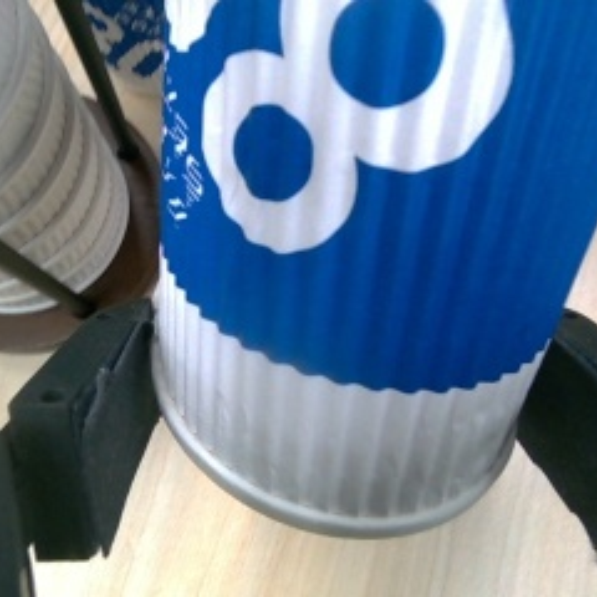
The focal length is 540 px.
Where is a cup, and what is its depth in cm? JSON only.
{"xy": [401, 133], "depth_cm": 4.7}
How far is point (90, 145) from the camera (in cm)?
16.4
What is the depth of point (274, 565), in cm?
19.1
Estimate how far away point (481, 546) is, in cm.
19.5
